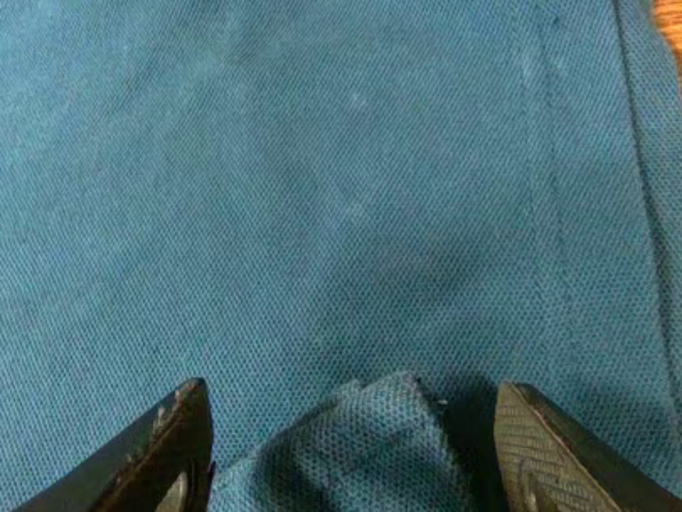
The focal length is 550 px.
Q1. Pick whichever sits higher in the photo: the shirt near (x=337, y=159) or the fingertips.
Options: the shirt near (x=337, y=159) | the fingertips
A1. the shirt near (x=337, y=159)

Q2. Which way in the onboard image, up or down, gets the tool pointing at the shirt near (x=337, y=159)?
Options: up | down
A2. up

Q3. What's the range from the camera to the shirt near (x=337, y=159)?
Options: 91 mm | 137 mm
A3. 137 mm

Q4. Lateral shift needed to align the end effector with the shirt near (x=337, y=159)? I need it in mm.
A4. 8 mm to the left.

